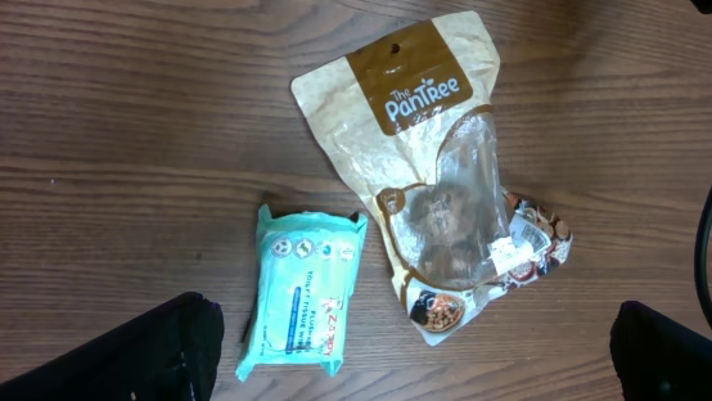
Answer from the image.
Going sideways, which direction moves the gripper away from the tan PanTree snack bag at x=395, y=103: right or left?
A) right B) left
A

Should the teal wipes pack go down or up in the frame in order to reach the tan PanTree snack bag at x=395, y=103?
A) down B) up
B

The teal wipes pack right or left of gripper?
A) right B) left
B

